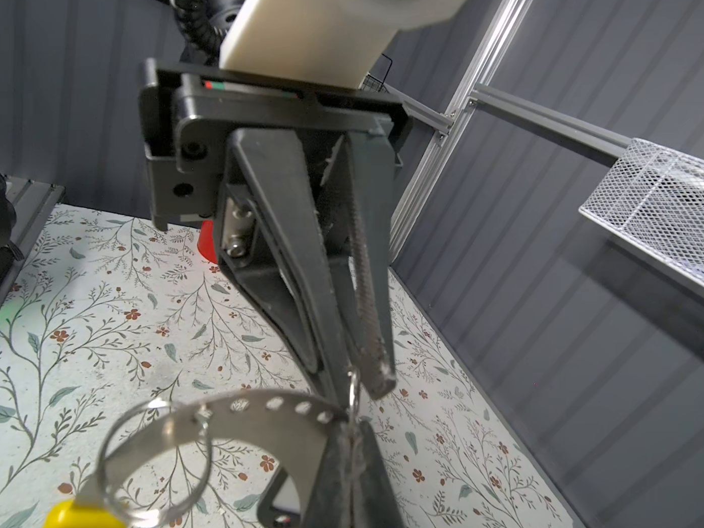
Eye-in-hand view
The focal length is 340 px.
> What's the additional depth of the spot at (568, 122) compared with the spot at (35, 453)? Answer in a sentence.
Along the viewing axis, the spot at (568, 122) lies beyond the spot at (35, 453) by 11.5 inches.
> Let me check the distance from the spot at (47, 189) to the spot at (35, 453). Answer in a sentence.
Going straight from the spot at (47, 189) to the spot at (35, 453) covers 18.3 inches.
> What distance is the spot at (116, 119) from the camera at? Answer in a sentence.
Relative to the camera, the spot at (116, 119) sits at a depth of 22.8 inches.
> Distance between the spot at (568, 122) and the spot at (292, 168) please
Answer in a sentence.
The Euclidean distance from the spot at (568, 122) to the spot at (292, 168) measures 26.4 inches.
